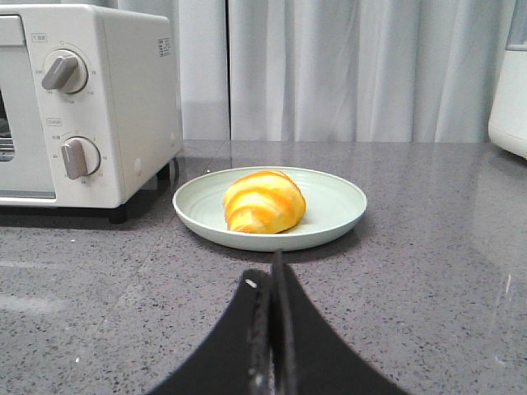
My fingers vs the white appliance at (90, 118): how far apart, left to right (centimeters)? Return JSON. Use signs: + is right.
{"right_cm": -15.3}

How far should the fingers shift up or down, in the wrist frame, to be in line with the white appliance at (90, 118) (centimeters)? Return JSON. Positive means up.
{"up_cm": 0.3}

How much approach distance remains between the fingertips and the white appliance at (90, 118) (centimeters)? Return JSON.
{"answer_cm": 25.4}

